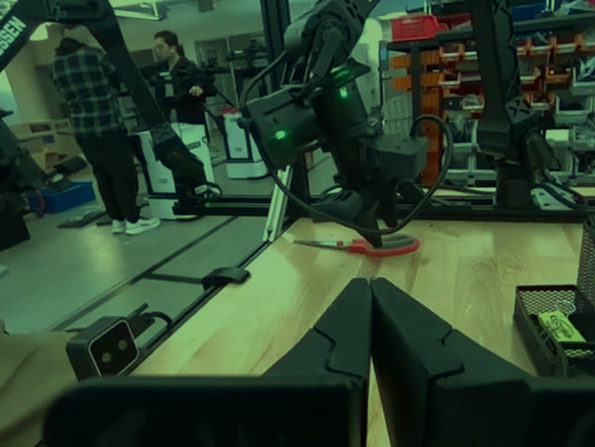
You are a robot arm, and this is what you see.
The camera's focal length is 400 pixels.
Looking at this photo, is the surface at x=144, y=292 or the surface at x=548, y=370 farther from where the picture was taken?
the surface at x=144, y=292

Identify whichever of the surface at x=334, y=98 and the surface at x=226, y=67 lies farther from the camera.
the surface at x=226, y=67

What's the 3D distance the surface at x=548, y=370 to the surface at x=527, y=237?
28.3 cm

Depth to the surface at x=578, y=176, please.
180.3 cm

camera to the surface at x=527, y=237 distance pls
52.7 cm

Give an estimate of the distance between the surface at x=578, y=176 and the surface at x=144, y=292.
242.3 cm

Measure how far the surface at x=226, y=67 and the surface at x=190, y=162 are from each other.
321.7 cm

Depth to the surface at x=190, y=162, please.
79.5 cm

